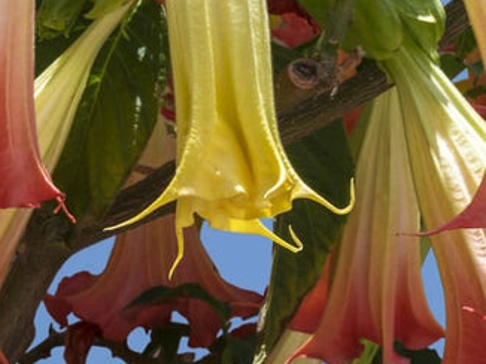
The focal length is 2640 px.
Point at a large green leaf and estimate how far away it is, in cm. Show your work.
Location: (114, 114)
Edge pixels: (76, 218), (155, 2)
Size in pixels = √((155 − 76)² + (218 − 2)²) = 230 px
True size ≈ 10.4 cm
Depth = focal length × true size / size in pixels = 2640 × 10.4 / 230 = 119.4 cm
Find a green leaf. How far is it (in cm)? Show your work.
Location: (307, 228)
Edge pixels: (257, 363), (340, 121)
Size in pixels = √((340 − 257)² + (363 − 121)²) = 256 px
True size ≈ 11.5 cm
Depth = focal length × true size / size in pixels = 2640 × 11.5 / 256 = 118.6 cm
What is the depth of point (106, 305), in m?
1.479
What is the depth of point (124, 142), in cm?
118.7
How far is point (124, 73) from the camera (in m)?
1.211
